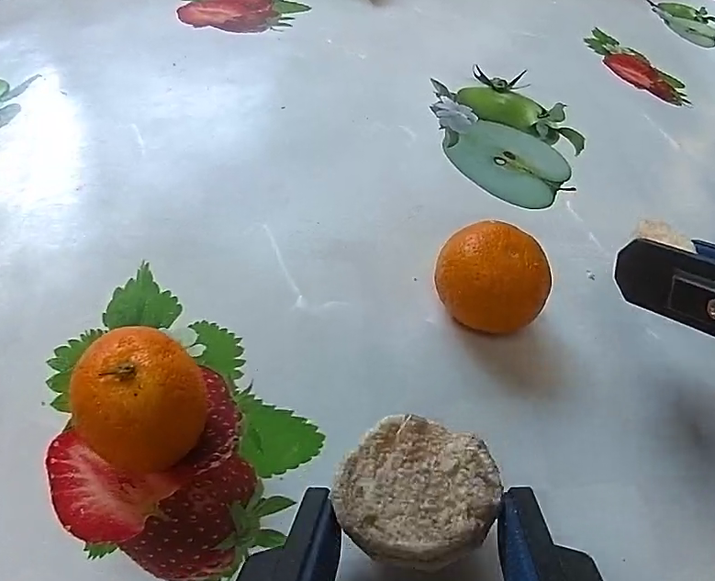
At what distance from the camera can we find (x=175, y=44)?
10.35 inches

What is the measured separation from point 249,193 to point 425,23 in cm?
18.6

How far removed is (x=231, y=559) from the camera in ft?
0.408

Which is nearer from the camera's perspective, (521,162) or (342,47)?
(521,162)

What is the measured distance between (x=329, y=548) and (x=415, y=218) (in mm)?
133

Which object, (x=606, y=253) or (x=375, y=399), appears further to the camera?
(x=606, y=253)

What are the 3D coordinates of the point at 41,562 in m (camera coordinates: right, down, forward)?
(-0.082, 0.065, 0.115)

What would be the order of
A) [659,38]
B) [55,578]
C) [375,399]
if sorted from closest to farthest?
[55,578] → [375,399] → [659,38]

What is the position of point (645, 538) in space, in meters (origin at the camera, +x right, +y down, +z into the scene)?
(0.085, 0.072, 0.140)

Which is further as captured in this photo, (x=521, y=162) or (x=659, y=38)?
(x=659, y=38)

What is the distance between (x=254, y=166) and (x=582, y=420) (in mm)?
147

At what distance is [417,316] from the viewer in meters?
0.178

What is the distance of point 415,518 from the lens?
10.1 centimetres

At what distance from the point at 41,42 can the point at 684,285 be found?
0.323 meters

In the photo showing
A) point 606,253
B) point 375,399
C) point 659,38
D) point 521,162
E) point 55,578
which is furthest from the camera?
point 659,38

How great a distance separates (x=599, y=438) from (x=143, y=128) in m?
0.207

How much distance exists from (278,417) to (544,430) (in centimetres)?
7.8

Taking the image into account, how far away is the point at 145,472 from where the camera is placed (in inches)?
5.03

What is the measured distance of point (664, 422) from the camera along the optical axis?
166mm

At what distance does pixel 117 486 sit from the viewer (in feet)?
0.429

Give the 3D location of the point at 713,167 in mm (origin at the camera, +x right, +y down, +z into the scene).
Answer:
(204, -78, 278)

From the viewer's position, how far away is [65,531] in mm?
121

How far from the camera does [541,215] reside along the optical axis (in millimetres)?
218
